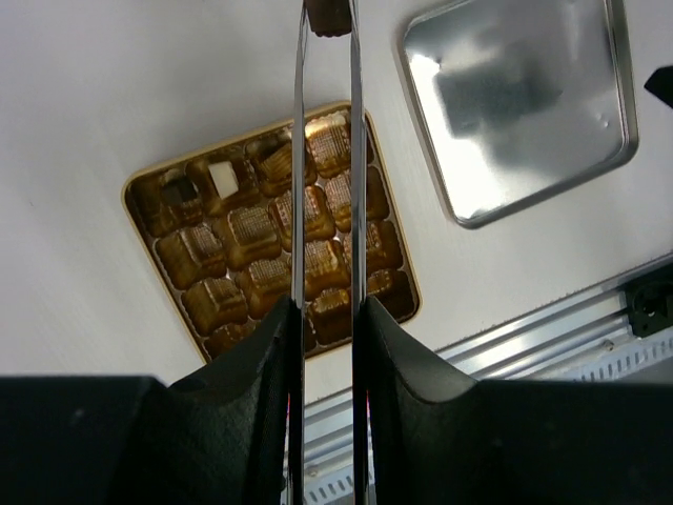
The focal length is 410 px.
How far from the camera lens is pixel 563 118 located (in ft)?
1.200

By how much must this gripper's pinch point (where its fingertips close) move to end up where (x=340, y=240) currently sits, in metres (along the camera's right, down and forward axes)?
(0.005, -0.030, 0.181)

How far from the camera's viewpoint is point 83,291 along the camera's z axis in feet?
1.139

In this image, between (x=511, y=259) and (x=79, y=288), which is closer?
(x=79, y=288)

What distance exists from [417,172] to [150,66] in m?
0.227

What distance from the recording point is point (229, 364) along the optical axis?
0.279 ft

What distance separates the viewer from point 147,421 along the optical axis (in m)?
0.035

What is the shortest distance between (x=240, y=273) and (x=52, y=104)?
7.28 inches

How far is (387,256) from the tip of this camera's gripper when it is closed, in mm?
186

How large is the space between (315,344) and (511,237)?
213 mm

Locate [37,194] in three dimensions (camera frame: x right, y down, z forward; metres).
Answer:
(-0.234, -0.047, 0.318)

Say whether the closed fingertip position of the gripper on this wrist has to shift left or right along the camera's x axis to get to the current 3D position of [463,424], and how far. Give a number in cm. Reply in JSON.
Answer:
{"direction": "right", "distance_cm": 1.7}

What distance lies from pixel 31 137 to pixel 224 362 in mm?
320

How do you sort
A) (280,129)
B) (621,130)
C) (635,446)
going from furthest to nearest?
(621,130) > (280,129) > (635,446)

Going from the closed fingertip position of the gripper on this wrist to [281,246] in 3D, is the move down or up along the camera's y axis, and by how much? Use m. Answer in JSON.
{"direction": "up", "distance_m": 0.025}

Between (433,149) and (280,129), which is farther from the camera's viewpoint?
(433,149)

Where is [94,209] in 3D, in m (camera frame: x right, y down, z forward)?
(-0.195, -0.036, 0.328)

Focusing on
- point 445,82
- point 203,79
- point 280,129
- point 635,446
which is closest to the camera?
point 635,446

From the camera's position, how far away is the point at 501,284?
409 millimetres

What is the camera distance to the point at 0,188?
31.3 cm

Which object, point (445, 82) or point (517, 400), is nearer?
point (517, 400)

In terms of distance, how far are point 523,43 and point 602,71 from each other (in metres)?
0.081

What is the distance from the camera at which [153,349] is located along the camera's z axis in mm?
376

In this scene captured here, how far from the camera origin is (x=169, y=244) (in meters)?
0.305

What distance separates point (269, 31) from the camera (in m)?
0.308

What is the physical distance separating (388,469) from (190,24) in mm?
326

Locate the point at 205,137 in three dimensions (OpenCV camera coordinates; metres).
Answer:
(-0.104, -0.093, 0.326)
